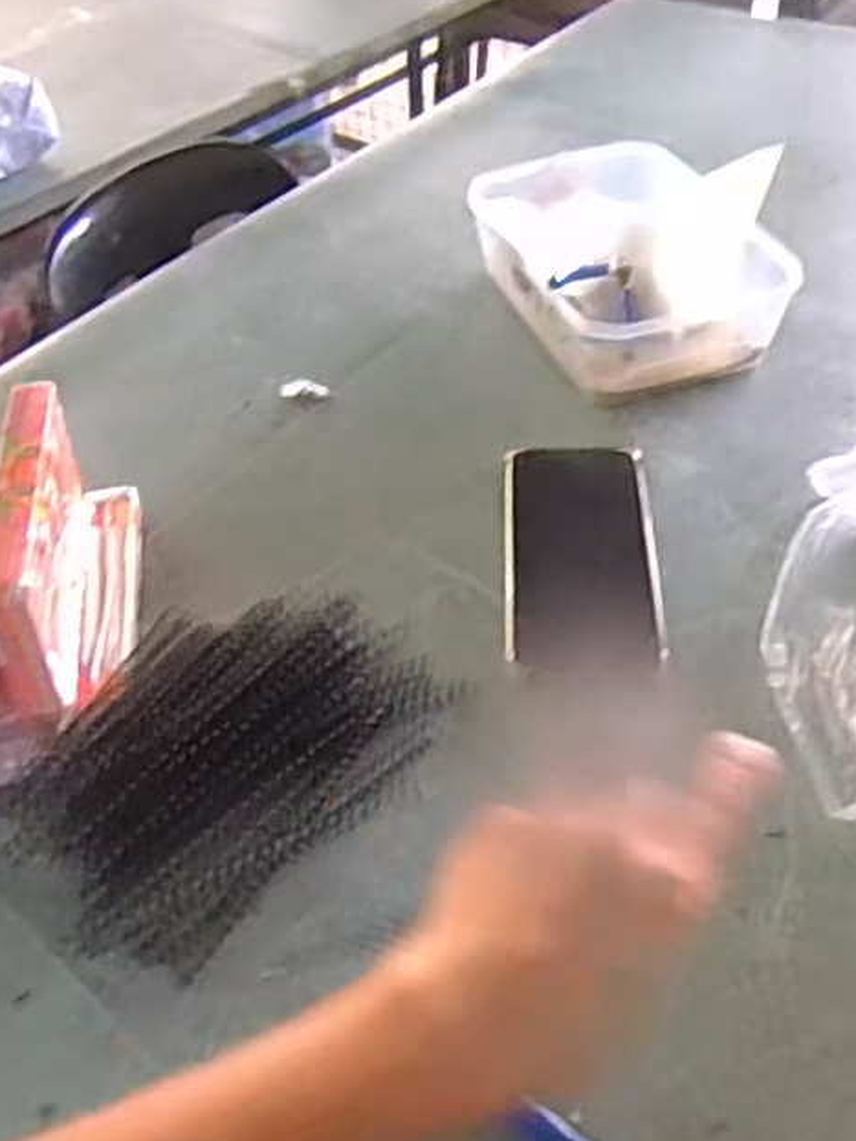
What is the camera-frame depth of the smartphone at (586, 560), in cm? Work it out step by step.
Edges: (584, 447), (584, 673)
Actual span parallel to the image plane ≈ 12.5 cm
Span in the image = 673 - 447 = 226 px
Focal length ≈ 1060 px
Depth = focal length · actual span / span in the image = 1060 · 12.5 / 226 = 58.6 cm
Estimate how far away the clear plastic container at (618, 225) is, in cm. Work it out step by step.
Edges: (485, 269), (802, 269)
Actual span parallel to the image plane ≈ 22.6 cm
Span in the image = 802 - 485 = 317 px
Depth = focal length · actual span / span in the image = 1060 · 22.6 / 317 = 75.6 cm
